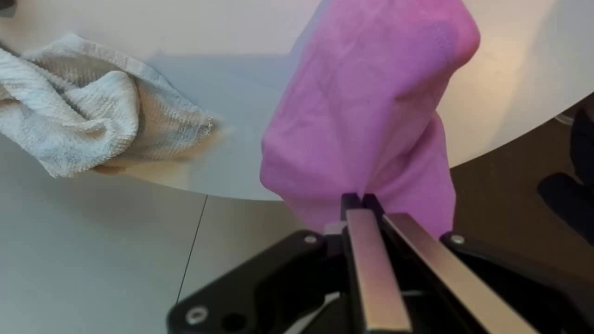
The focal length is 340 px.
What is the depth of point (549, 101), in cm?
39.1
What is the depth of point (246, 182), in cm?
48.7
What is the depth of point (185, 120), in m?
0.406
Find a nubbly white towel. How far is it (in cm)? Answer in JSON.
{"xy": [95, 112], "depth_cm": 37.0}
